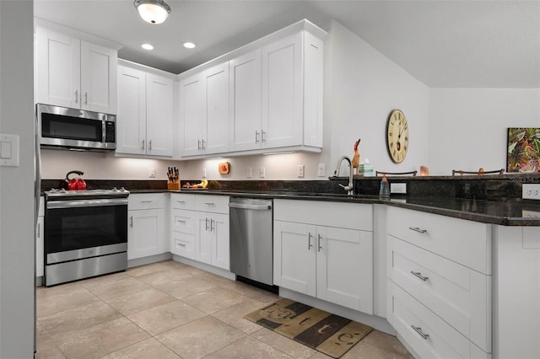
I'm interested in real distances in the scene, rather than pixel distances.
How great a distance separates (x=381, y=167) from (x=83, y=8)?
149 inches

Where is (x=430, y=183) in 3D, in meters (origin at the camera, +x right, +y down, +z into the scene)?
(1.23, 0.03, 2.30)

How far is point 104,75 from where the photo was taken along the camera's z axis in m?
3.59

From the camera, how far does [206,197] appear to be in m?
3.32

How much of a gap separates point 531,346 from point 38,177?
7.62 ft

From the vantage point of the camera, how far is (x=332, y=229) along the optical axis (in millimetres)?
2244

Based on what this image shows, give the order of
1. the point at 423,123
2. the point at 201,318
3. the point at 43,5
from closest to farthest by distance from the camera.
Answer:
the point at 201,318, the point at 43,5, the point at 423,123

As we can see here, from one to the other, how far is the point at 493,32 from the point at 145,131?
429 centimetres

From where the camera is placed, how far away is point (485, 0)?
2.70 metres

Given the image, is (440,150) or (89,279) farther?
(440,150)

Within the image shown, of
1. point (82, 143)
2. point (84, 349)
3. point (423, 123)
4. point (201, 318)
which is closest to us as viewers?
point (84, 349)

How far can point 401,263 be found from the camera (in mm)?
1798

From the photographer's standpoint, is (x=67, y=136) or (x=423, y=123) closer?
(x=67, y=136)

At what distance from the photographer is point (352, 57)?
3.40m

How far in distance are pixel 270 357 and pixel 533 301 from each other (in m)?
1.29

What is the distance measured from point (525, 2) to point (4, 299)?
4181 millimetres

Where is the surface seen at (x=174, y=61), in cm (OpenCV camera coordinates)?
(-136, -168, 426)

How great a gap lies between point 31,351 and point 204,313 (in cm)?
131

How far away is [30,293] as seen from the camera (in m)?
1.12

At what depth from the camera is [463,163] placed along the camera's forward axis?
17.3 ft

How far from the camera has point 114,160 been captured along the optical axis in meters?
4.02

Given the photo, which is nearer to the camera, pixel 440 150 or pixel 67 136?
pixel 67 136

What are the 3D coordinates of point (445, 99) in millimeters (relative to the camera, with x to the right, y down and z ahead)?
(3122, -1430, 5332)
